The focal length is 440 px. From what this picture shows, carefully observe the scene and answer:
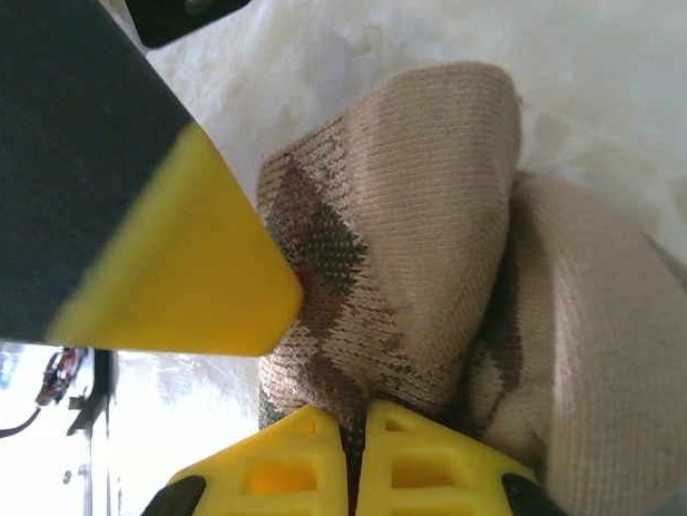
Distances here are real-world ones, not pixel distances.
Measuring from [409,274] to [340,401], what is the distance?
2.9cm

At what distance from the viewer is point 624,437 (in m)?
0.062

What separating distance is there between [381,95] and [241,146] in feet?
0.558

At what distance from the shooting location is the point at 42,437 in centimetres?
40.3

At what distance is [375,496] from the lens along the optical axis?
0.059 meters

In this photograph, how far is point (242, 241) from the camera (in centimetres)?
6.9

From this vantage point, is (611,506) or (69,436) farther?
(69,436)

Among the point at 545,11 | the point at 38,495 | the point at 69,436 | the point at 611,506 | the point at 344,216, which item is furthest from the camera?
the point at 38,495

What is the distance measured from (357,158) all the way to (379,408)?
4.9cm

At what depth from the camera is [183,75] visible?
0.354 m

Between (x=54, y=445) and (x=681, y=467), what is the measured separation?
0.445m

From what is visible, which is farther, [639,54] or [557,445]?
[639,54]

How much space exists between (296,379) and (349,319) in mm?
18

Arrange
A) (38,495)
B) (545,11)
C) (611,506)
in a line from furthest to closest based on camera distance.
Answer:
(38,495) > (545,11) > (611,506)

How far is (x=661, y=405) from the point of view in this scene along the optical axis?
62 millimetres

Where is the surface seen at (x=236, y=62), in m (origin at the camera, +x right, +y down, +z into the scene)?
(-0.066, -0.121, 0.272)

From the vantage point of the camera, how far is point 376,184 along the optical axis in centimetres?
8.0

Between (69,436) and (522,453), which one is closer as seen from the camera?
(522,453)

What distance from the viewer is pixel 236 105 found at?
255mm

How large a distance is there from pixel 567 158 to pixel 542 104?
18 mm

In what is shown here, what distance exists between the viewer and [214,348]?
0.238ft

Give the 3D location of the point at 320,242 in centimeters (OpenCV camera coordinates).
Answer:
(-0.5, -0.3, 9.0)

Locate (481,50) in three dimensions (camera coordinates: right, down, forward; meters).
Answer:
(0.041, -0.061, 0.129)
